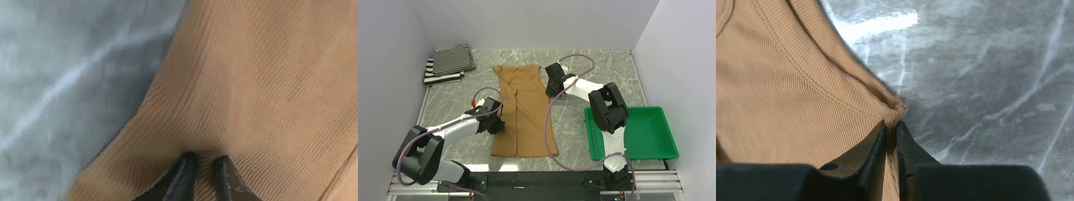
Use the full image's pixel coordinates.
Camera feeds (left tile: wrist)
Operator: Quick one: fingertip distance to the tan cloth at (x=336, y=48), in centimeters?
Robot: 6.3 cm
